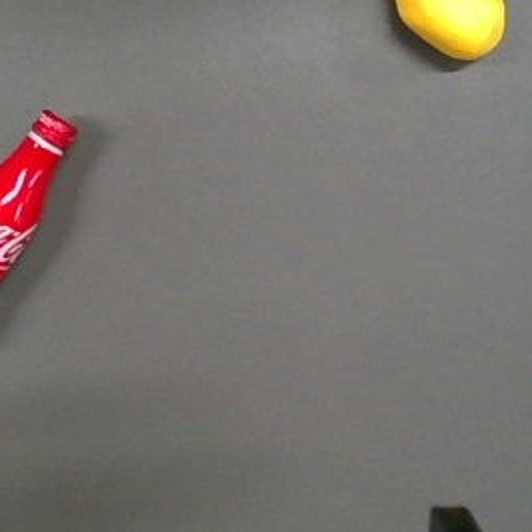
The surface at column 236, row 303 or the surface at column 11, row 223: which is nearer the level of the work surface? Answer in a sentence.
The surface at column 236, row 303 is lower.
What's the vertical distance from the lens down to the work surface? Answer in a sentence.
The camera is at 56.3cm.
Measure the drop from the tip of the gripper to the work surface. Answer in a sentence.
The tips are 41.7cm up.
